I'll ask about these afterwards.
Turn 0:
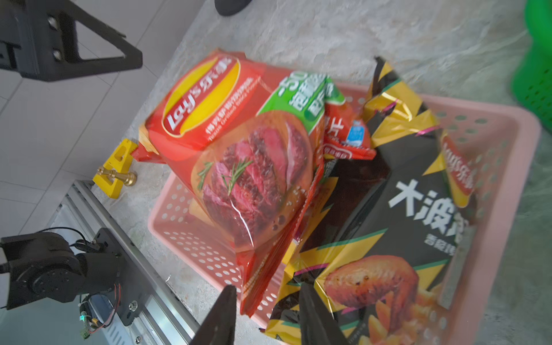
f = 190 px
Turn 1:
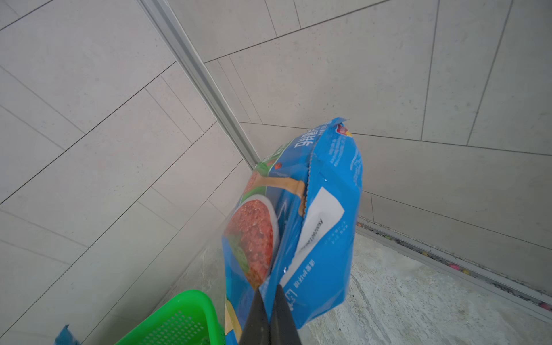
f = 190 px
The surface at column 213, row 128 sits 18.3 inches from the camera.
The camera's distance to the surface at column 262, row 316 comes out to 2.7 inches.
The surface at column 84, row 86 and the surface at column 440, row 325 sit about 23.7 inches from each other.
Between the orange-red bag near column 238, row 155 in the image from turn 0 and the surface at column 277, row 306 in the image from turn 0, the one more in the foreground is the orange-red bag near column 238, row 155 in the image from turn 0.
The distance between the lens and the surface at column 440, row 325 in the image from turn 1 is 9.5 inches.
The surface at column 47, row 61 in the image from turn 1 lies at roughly 11.0 inches from the camera.
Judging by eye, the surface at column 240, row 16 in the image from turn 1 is 10.1 inches from the camera.
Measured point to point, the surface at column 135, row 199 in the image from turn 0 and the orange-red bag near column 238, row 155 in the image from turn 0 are 16.7 inches apart.
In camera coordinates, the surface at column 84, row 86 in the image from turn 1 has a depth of 12.2 inches.
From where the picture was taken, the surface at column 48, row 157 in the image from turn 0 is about 18.9 inches away.
